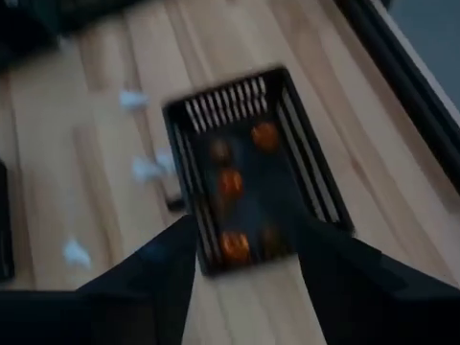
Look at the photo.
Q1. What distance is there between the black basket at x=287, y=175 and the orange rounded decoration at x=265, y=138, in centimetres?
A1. approximately 4.0 centimetres

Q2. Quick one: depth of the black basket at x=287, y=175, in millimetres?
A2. approximately 290 millimetres

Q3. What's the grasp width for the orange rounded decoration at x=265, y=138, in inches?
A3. approximately 1.0 inches

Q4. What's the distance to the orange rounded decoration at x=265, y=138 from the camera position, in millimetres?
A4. approximately 297 millimetres

